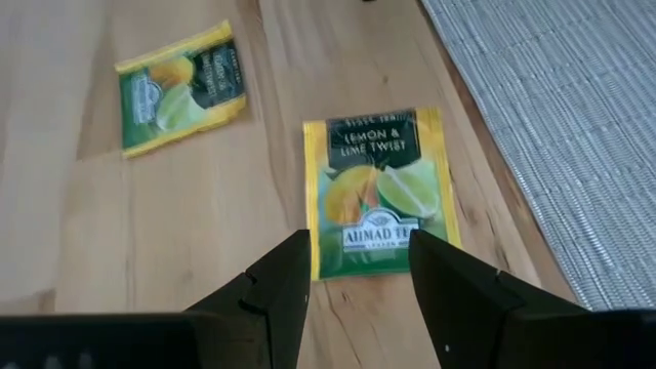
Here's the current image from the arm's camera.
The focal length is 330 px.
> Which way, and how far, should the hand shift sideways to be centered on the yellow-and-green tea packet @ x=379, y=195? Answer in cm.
right 0.9 centimeters
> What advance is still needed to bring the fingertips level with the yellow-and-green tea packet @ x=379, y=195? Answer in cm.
3.7 centimeters
